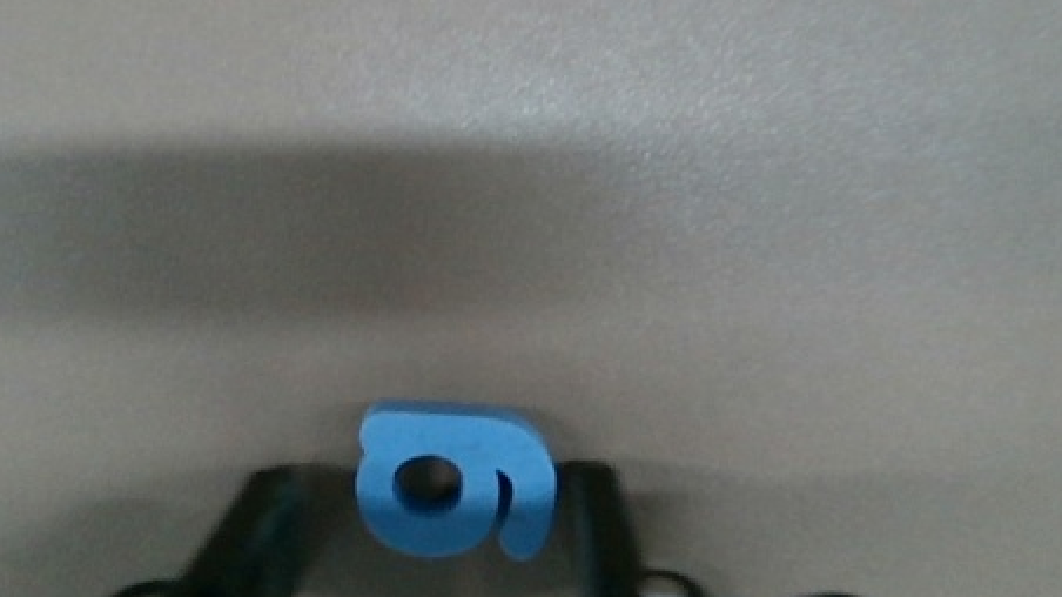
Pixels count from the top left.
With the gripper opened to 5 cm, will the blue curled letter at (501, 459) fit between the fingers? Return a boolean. true
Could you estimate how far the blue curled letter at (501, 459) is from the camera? about 14.7 cm
